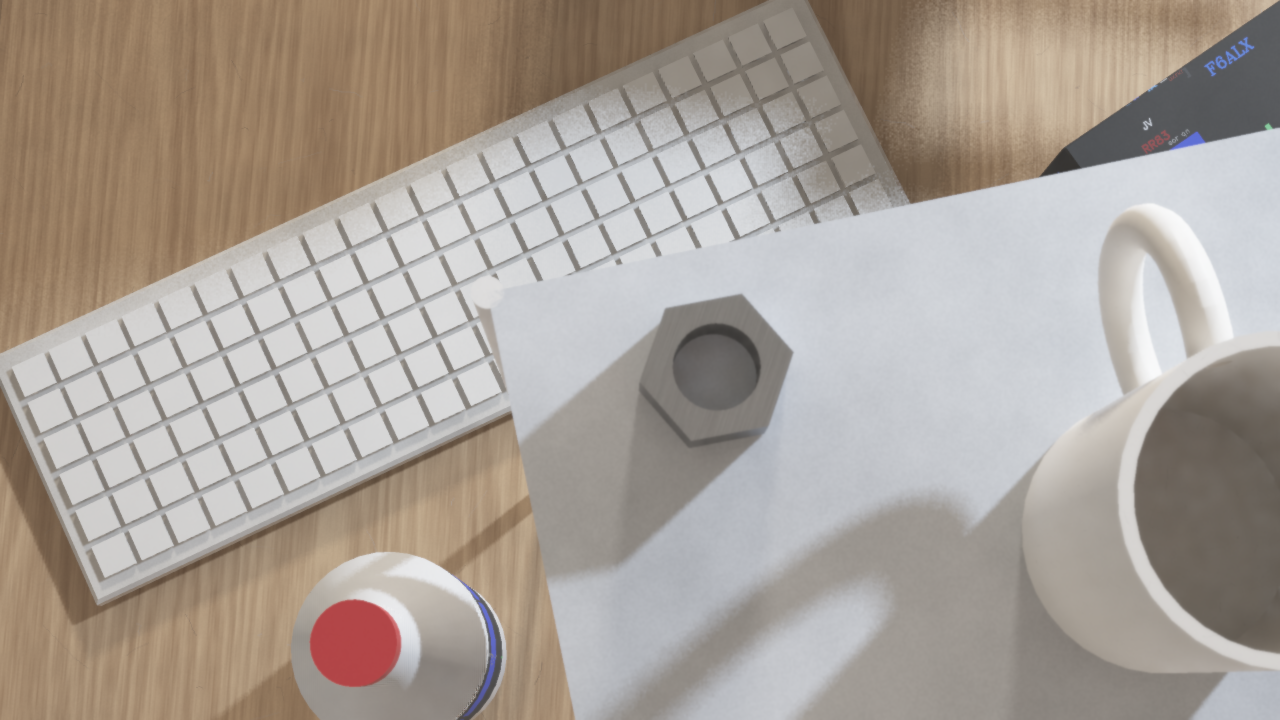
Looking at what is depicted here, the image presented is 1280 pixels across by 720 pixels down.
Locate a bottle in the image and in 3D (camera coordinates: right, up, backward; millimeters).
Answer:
[396, 643], at (-84, -97, -770)

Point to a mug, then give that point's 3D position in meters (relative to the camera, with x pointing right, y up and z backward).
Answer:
[1178, 481], at (0.129, -0.029, -0.536)

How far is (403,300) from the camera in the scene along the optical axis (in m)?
1.075

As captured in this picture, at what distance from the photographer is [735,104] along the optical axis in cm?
109.0

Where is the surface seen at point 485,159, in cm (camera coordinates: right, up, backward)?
(-7.5, 9.7, -108.7)

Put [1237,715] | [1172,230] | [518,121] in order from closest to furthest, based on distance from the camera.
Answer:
[1172,230] → [1237,715] → [518,121]

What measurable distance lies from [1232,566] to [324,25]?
68.5 cm

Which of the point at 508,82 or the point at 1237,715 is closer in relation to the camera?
the point at 1237,715

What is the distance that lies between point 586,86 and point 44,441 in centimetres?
31.1

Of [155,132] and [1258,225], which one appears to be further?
[155,132]

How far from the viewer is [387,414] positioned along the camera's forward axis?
1.067 metres

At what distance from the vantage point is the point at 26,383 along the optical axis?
1.067 m

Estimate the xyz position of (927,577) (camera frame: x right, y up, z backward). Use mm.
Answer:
(69, -52, -536)

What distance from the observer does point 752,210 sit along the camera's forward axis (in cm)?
108.3

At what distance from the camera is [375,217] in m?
1.080

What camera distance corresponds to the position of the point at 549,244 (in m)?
1.082

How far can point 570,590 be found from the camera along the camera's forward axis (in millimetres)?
535

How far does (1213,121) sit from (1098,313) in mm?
371

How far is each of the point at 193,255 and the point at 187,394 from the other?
73mm
